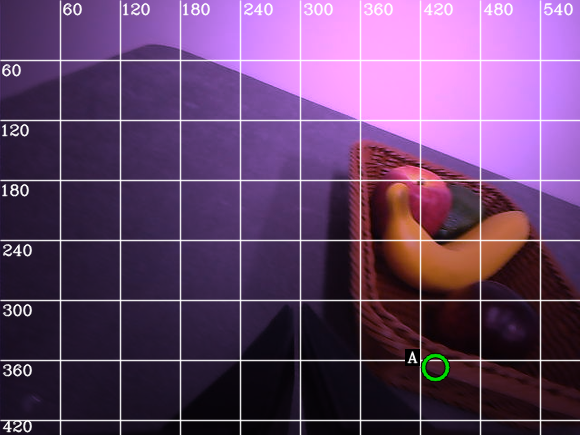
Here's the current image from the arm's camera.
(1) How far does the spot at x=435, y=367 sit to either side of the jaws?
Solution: Measured sideways from the fingers, the position of the spot at x=435, y=367 is 70 millimetres to the right.
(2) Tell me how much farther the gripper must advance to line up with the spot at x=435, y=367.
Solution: The fingertips would draw level with the spot at x=435, y=367 after a forward move of 68 millimetres.
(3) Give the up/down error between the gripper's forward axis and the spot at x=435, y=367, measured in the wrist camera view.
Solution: In the eye-in-hand camera, the up/down gap between the gripper's aim and the spot at x=435, y=367 is 76 millimetres down.
